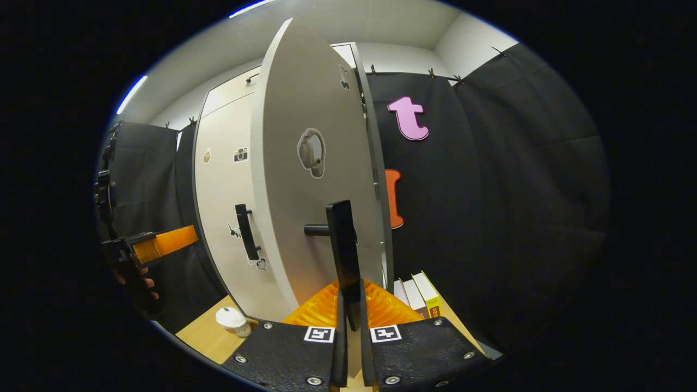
The surface at x=402, y=185 appears at a camera distance of 12.0 inches.
The camera depth at the surface at x=465, y=170 is 11.5 inches.
The camera depth at the surface at x=452, y=300 is 11.8 inches.
Relative to the camera, the surface at x=409, y=146 sits at a depth of 11.7 inches.
Looking through the camera, the surface at x=378, y=106 is about 11.7 inches away.
Along the camera's viewing axis, the surface at x=448, y=102 is 11.6 inches out.
